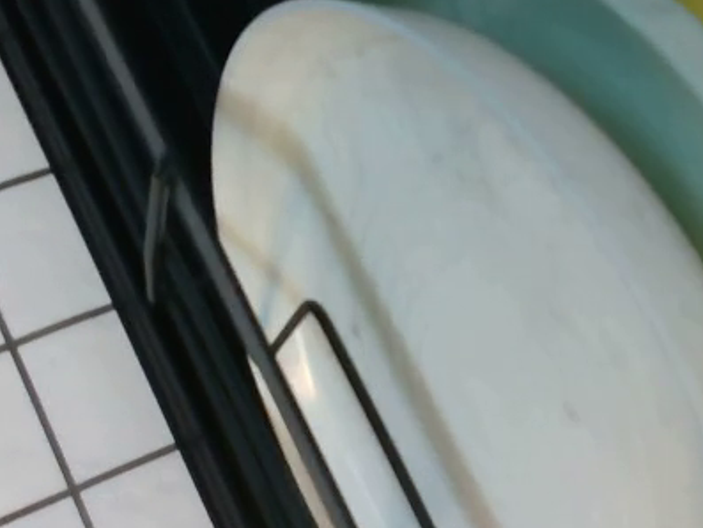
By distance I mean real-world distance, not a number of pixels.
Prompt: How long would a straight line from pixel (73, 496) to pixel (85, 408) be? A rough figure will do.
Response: about 3 centimeters

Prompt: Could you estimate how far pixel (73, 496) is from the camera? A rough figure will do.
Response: about 36 centimeters

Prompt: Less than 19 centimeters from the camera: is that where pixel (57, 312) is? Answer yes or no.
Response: no

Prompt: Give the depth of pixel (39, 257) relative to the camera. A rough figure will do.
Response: about 39 centimeters

